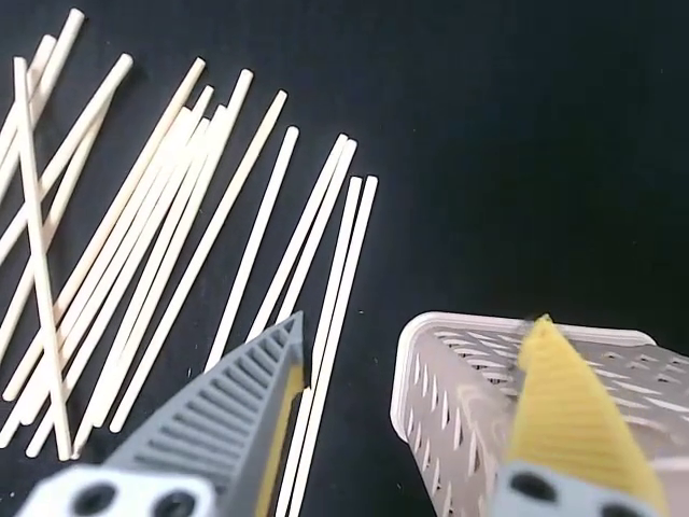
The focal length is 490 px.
Q: From the camera's point of view, is the point at (638, 172) or the point at (552, 450) farther away?
A) the point at (638, 172)
B) the point at (552, 450)
A: A
Q: From the camera's point of view, is the point at (199, 401) or the point at (206, 167) farther away?
A) the point at (199, 401)
B) the point at (206, 167)
A: B
Q: What's the z-distance of the point at (118, 377) from the camera?
A) 24.8 centimeters
B) 13.2 centimeters
A: A
Q: What's the depth of the point at (156, 307) in this frame?
A) 24.9 centimeters
B) 36.1 centimeters
C) 75.9 centimeters
D) 52.4 centimeters
A: A
Q: the depth at the point at (634, 316)?
A) 26.8 centimeters
B) 15.5 centimeters
A: A
Q: Quick check: how far is the point at (206, 167) from the point at (156, 307)?
A) 7.5 centimeters
B) 3.5 centimeters
C) 0.7 centimeters
D) 1.6 centimeters
A: A
Q: how far the point at (634, 316) from the point at (552, 450)
A) 88.7 centimeters
B) 177.1 centimeters
C) 44.4 centimeters
D) 22.3 centimeters
A: D
